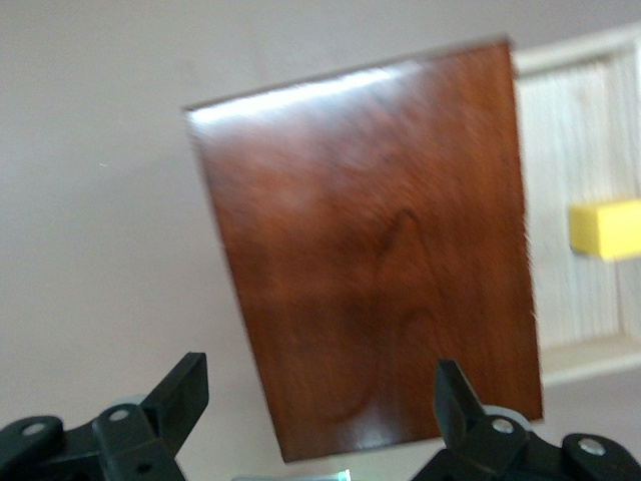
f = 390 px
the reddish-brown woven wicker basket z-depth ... reddish-brown woven wicker basket not visible
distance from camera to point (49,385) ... 59.3 cm
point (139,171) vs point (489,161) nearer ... point (489,161)
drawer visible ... yes
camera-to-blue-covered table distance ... not visible
